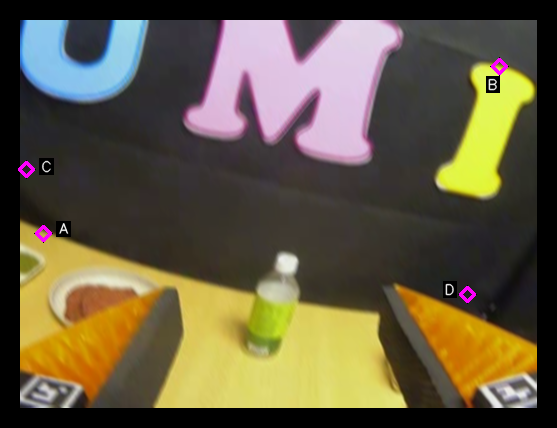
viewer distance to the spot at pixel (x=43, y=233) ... 80.3 centimeters
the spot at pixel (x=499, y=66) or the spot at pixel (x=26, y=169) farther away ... The spot at pixel (x=26, y=169)
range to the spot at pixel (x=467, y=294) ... 88.0 centimeters
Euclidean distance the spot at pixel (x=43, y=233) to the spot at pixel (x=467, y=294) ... 96.3 centimeters
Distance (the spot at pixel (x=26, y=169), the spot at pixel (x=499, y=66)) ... 102.7 centimeters
